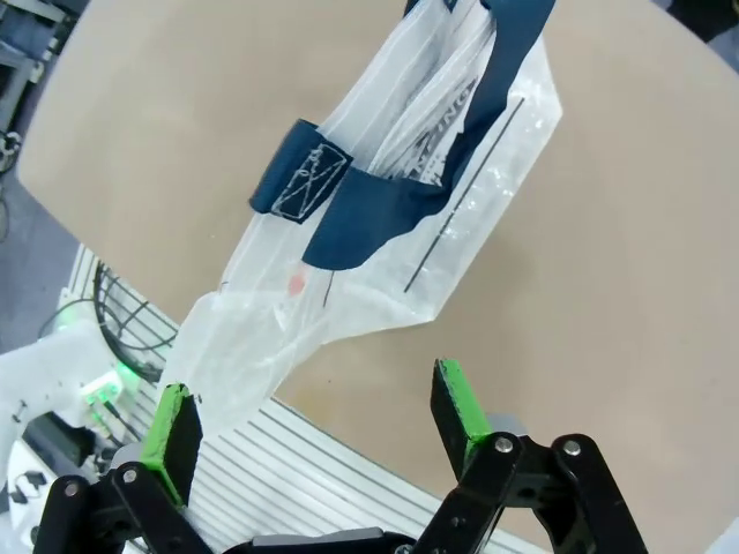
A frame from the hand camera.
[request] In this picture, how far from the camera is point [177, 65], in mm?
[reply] about 456 mm
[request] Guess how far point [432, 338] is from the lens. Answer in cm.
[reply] about 41.0 cm
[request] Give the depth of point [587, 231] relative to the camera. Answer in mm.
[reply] about 359 mm
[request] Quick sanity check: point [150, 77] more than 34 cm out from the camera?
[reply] yes
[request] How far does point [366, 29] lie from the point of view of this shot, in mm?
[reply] about 391 mm
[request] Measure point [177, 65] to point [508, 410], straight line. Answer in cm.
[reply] about 57.1 cm
